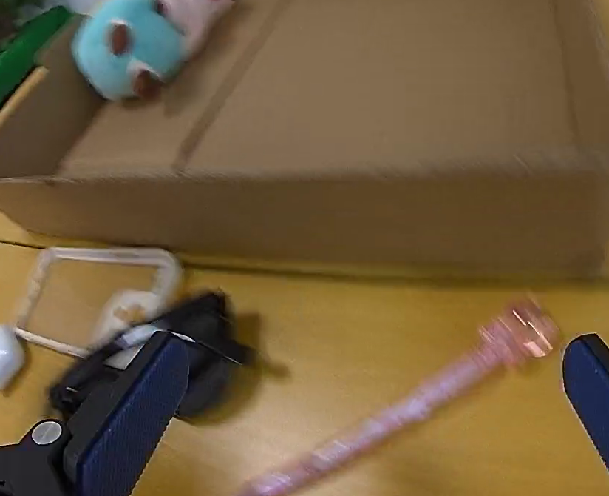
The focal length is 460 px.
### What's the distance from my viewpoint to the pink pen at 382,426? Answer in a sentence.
The z-distance from the camera to the pink pen at 382,426 is 17.7 centimeters.

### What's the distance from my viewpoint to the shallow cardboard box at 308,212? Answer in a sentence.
The z-distance from the camera to the shallow cardboard box at 308,212 is 17.7 centimeters.

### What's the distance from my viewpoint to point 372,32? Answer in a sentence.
The z-distance from the camera to point 372,32 is 33.4 centimeters.

